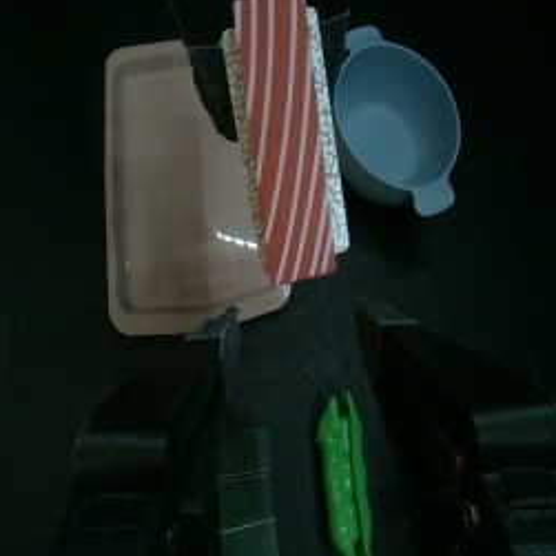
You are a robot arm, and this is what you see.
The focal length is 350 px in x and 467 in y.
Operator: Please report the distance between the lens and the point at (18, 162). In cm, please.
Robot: 32.6
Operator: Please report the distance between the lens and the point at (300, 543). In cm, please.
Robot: 26.5
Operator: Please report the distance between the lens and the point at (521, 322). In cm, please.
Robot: 33.5
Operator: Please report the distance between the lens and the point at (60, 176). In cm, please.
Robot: 32.7
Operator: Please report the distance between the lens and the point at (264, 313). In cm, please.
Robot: 30.7
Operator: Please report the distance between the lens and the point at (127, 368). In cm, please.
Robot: 28.7
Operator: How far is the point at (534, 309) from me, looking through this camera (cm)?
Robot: 34.0
